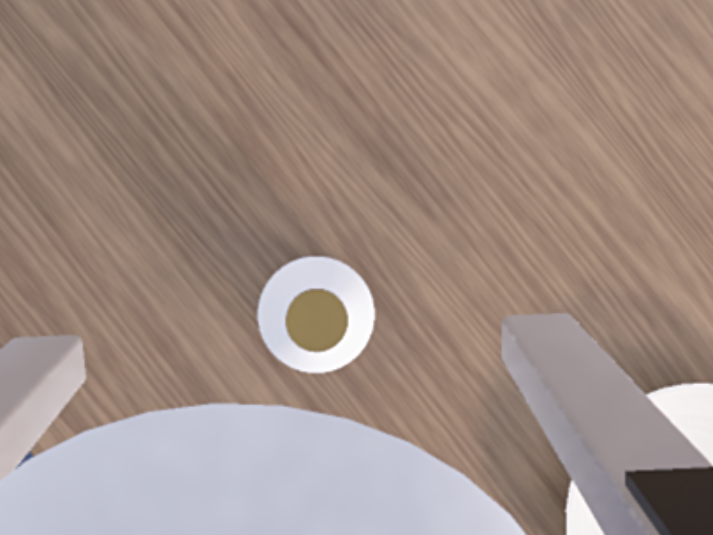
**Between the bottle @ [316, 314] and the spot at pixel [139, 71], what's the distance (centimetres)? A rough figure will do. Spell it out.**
twenty-four centimetres

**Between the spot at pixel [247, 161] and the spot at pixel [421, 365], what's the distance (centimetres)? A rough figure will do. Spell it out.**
eighteen centimetres

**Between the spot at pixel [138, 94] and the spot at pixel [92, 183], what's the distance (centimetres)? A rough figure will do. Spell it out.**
seven centimetres

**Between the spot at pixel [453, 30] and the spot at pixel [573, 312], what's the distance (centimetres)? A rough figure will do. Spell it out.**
twenty centimetres

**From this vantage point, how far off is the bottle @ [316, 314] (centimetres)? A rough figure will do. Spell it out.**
forty-one centimetres

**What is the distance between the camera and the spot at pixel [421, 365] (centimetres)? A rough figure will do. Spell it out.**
fifty-seven centimetres

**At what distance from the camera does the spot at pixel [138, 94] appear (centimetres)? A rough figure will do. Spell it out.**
fifty-six centimetres

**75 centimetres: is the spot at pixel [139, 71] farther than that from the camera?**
no

